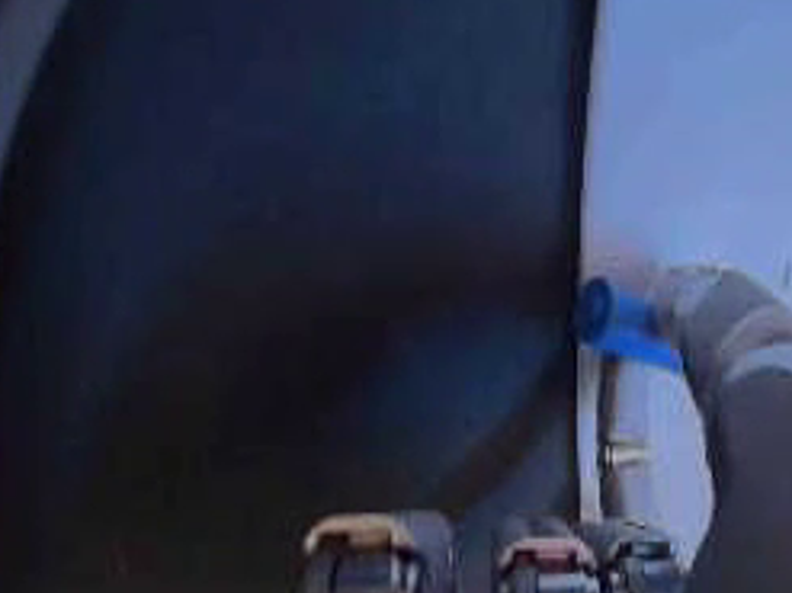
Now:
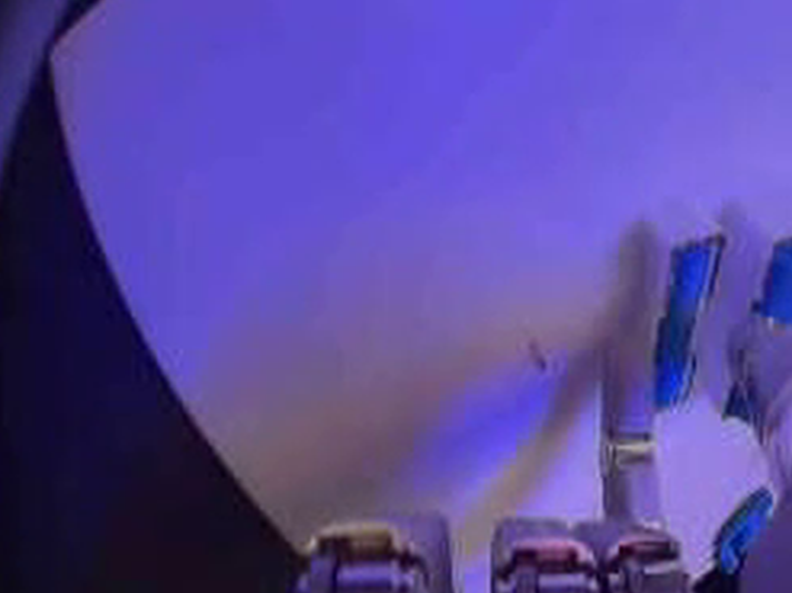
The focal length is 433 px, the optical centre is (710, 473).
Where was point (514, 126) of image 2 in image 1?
out of view
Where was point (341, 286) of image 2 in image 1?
[717, 170]
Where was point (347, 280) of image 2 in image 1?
[722, 167]
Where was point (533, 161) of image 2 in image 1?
out of view
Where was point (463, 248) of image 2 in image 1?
[787, 178]
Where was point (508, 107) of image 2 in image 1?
out of view
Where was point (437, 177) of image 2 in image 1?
out of view
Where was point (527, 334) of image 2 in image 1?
[791, 255]
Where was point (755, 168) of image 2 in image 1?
out of view
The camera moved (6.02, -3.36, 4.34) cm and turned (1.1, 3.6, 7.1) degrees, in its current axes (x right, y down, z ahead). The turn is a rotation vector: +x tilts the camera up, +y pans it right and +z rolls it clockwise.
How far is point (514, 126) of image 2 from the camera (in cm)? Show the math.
Match in image 1: out of view, so can't triangulate
Estimated depth ≈ 7.0 cm
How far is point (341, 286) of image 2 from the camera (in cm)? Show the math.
Match in image 1: (717, 170)
Lens distortion: too large to triangulate
Estimated depth ≈ 6.4 cm
